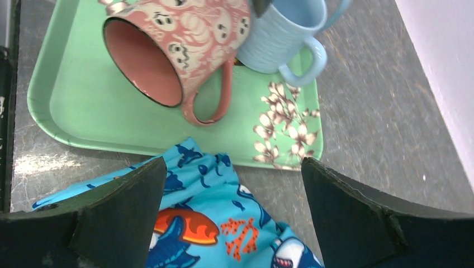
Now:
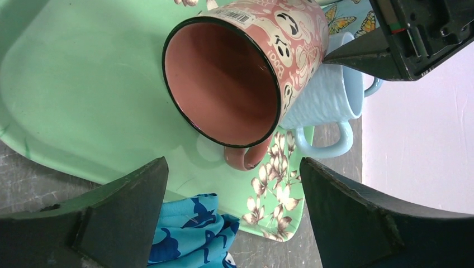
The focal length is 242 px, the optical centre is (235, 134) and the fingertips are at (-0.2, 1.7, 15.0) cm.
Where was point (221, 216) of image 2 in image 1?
[209, 153]
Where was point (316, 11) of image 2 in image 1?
out of view
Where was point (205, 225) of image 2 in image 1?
[193, 160]
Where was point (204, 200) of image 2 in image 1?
[184, 143]
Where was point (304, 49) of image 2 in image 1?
[195, 13]
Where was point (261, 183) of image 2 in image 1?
[266, 128]
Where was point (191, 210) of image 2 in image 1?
[177, 152]
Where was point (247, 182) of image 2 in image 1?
[249, 130]
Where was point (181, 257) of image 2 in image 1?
[186, 187]
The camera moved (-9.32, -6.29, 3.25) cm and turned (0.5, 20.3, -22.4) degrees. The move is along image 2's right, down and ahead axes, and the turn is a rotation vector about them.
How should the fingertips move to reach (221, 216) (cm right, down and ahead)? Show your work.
In image 1: (209, 153)
Lens distortion: small
Corrected for the turn = (209, 153) rotated by (-0.5, -20.3, 22.4) degrees = (110, 127)
Parallax in x = 110 − 221 = -111 px
Pixels from centre = 110 − 235 = -125 px
Depth = (focal length × move right − pixels from centre × move ahead) ÷ parallax = (242 × (-9.32) − (-125) × 3.25) ÷ (-111) = (-2255.44 − (-406.25)) ÷ (-111) = -1849.19 ÷ (-111) = 16.7 cm
Right of the camera = (x − centre x) × depth ÷ focal length = (221 − 235) × 16.7 ÷ 242 = -1.0 cm
Down from the camera = (y − centre y) × depth ÷ focal length = (216 − 134) × 16.7 ÷ 242 = 5.7 cm
From the fingertips = (right, down, depth) − fingertips = (-1.0, 5.7, 16.7) − (-0.2, 1.7, 15.0) = (-0.8, 4.0, 1.7) cm
Between the fingers? no
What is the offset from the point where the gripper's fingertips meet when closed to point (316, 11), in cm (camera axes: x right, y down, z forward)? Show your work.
In image 1: out of view, so can't triangulate
Depth ≈ 18.0 cm
Right of the camera ≈ 6.1 cm
Down from the camera ≈ -9.3 cm
From the fingertips = (right, down, depth) − fingertips = (6.1, -9.3, 18.0) − (-0.2, 1.7, 15.0) = (6.3, -11.0, 3.0) cm
Between the fingers? no
